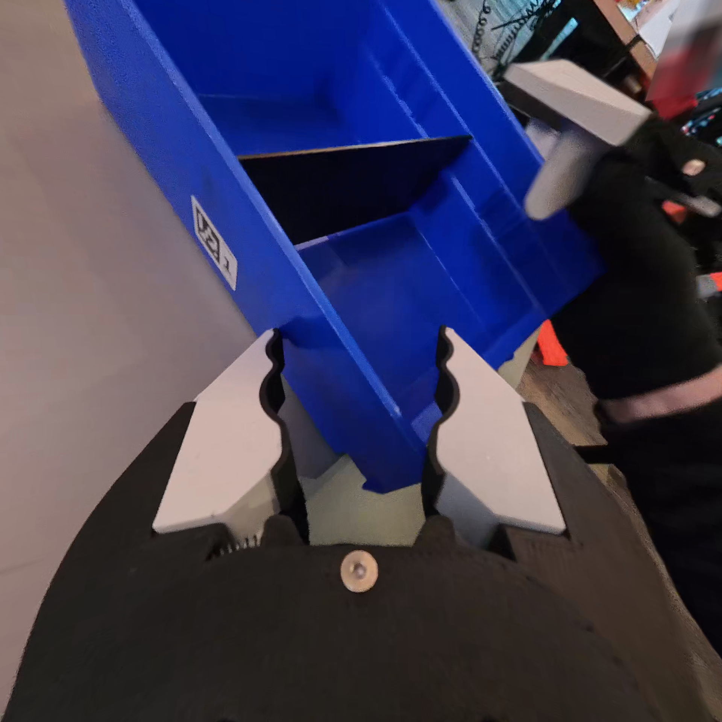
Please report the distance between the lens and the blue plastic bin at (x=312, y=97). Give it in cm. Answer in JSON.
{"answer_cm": 26.9}
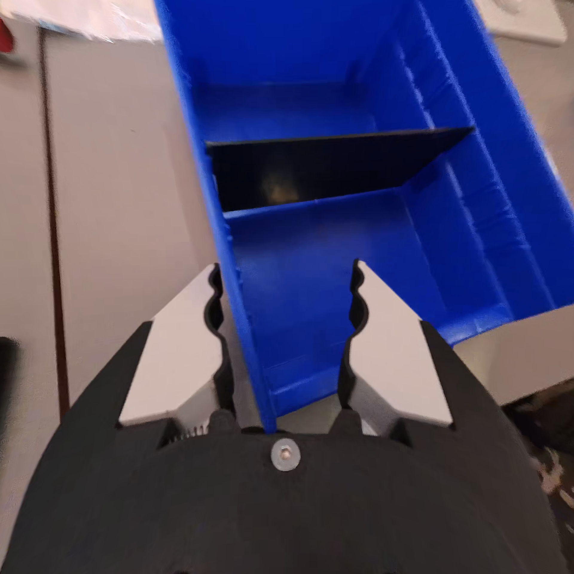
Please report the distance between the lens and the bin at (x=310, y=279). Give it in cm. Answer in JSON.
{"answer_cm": 20.8}
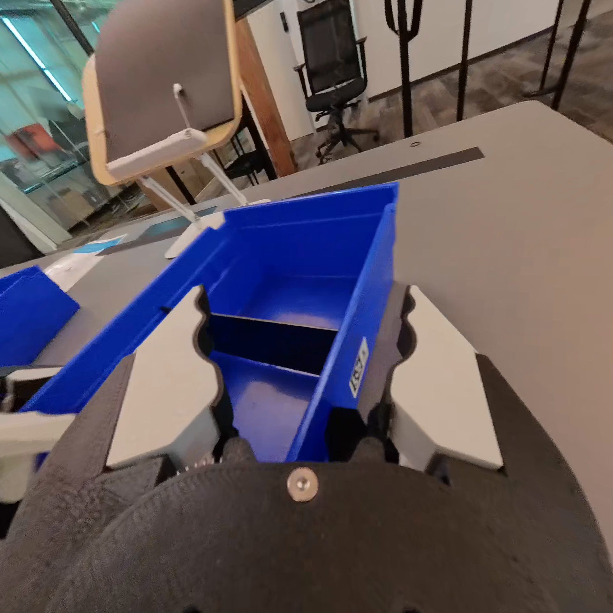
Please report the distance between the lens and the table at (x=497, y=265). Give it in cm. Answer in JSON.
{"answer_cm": 25.3}
